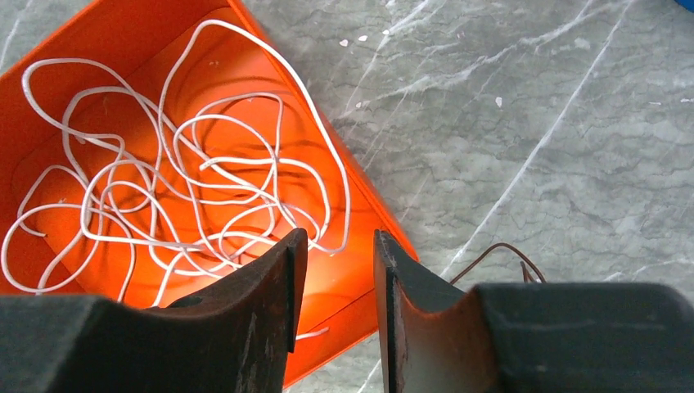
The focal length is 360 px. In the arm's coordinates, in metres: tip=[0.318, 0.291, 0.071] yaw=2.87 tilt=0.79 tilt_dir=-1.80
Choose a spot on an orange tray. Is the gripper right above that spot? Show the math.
Orange tray: pixel (126, 33)
Going straight down, the gripper lands at: (348, 220)
Gap right in the picture ≈ -0.105 m
Gap up in the picture ≈ 0.095 m
Picture right, in the arm's axes = (cos(yaw), sin(yaw)) = (cos(2.87), sin(2.87)) = (-0.963, 0.268)
Picture up, in the arm's axes = (-sin(yaw), cos(yaw)) = (-0.268, -0.963)
Move = gap right × picture right + gap up × picture up = -0.105 × (-0.963, 0.268) + 0.095 × (-0.268, -0.963) = (0.076, -0.120) m
Goal = tip + move = (0.318, 0.291) + (0.076, -0.120) = (0.394, 0.171) m
Distance to move = √(0.076² + (-0.120)²) = 0.142 m
Lined up (within 0.02 m)? 0.142 ≥ 0.02, so no
